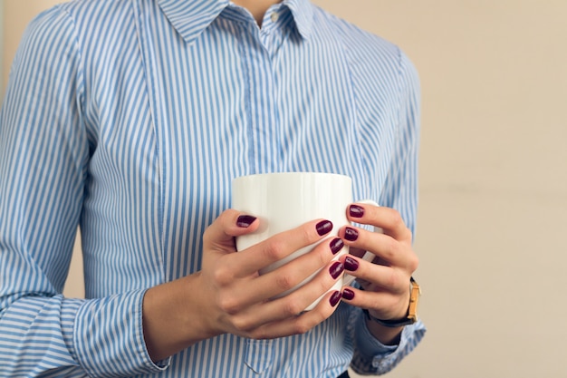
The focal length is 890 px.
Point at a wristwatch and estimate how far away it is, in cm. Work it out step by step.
Pixel: (410, 309)
Edges: (381, 324), (420, 294)
Span in pixels = √((420 − 381)² + (324 − 294)²) = 49 px
Real span ≈ 4.6 cm
Depth = focal length × real span ÷ span in pixels = 890 × 4.6 ÷ 49 = 83.6 cm
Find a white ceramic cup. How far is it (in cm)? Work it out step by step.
Pixel: (293, 210)
Edges: (232, 196), (371, 254)
Span in pixels = √((371 − 232)² + (254 − 196)²) = 151 px
Real span ≈ 11.4 cm
Depth = focal length × real span ÷ span in pixels = 890 × 11.4 ÷ 151 = 67.2 cm
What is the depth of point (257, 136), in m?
0.814
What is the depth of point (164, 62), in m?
0.812
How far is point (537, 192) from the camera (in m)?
1.176
